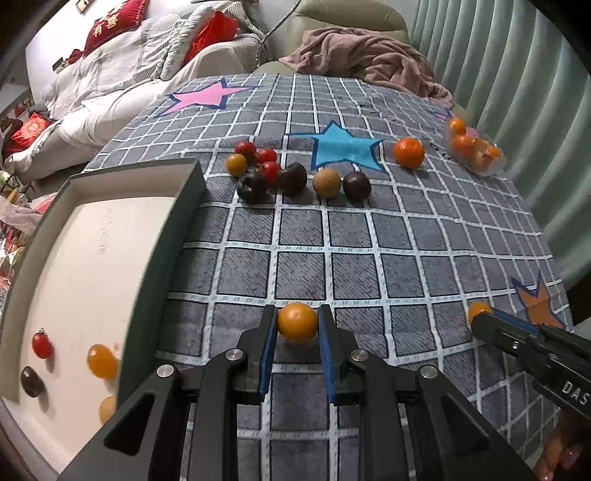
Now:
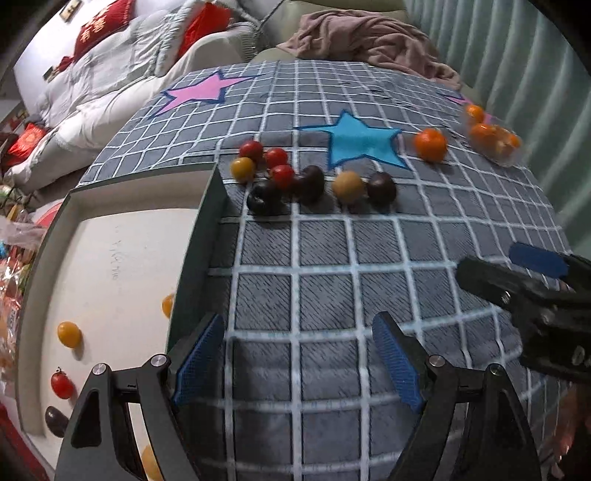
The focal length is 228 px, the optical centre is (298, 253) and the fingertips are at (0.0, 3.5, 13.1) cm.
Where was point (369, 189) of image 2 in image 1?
[345, 185]
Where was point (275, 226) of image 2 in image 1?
[260, 212]
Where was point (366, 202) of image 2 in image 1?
[343, 196]
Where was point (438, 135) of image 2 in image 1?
[416, 144]
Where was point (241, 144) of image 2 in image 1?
[236, 144]
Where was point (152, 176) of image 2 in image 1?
[146, 167]
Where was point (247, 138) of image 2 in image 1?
[243, 140]
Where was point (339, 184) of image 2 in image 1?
[318, 179]
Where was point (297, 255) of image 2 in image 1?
[277, 236]
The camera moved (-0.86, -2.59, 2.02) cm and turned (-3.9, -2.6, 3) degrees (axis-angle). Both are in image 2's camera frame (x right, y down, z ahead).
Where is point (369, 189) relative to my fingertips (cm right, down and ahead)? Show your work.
In image 1: (345, 185)
Lens distortion: small
Corrected for the turn = (345, 185) rotated by (3.9, 2.6, -3) degrees = (353, 164)
Disparity in y = 164 - 189 = -25 px
Pixels from centre = 164 - 253 = -89 px
Depth = (focal length * move down - pixels from centre * move ahead) / disparity = (228 * (-2.59) - (-89) * 2.02) / (-25) = (-590.52 - (-179.78)) / (-25) = -410.74 / (-25) = 16.4 cm
Right of the camera: about 5.5 cm
Down from the camera: about -4.9 cm
From the fingertips = (right, down, depth) - fingertips = (5.5, -4.9, 16.4) - (0.0, 3.5, 13.1) = (5.5, -8.4, 3.3) cm
Is that point where the fingertips would close? no
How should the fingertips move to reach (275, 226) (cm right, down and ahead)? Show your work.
In image 1: (260, 212)
Lens distortion: small
Corrected for the turn = (260, 212) rotated by (3.9, 2.6, -3) degrees = (268, 198)
Disparity in y = 198 - 226 = -28 px
Pixels from centre = 198 - 253 = -55 px
Depth = (focal length * move down - pixels from centre * move ahead) / disparity = (228 * (-2.59) - (-55) * 2.02) / (-28) = (-590.52 - (-111.1)) / (-28) = -479.42 / (-28) = 17.1 cm
Right of the camera = (x - centre x) * depth / focal length = (275 - 298) * 17.1 / 228 = -1.7 cm
Down from the camera = (y - centre y) * depth / focal length = (226 - 253) * 17.1 / 228 = -2.0 cm
From the fingertips = (right, down, depth) - fingertips = (-1.7, -2.0, 17.1) - (0.0, 3.5, 13.1) = (-1.7, -5.5, 4.0) cm
Is that point where the fingertips would close? no
